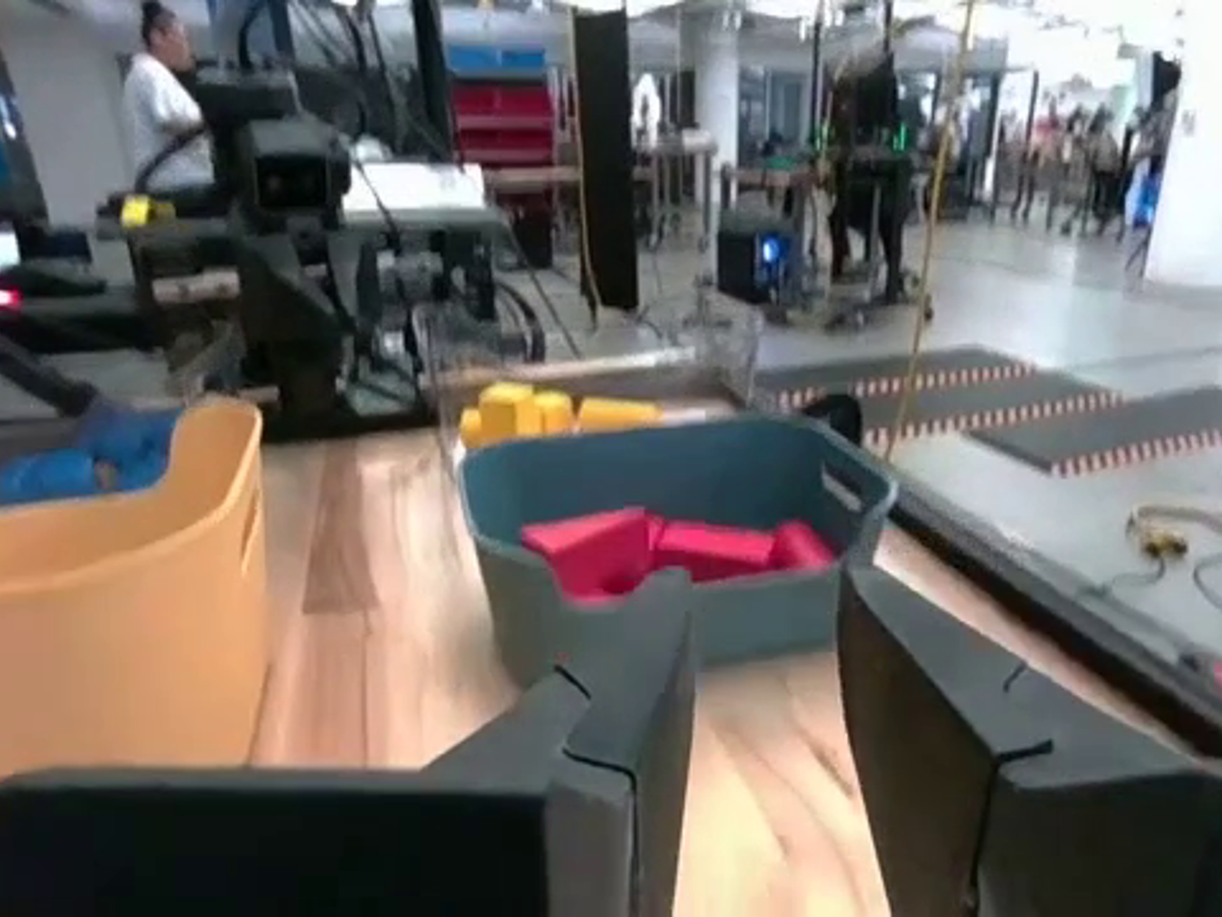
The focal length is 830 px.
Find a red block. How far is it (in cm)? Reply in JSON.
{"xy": [719, 551], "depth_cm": 43.5}
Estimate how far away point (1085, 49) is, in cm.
514.7
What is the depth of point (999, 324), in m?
4.785
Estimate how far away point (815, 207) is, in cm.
518.4
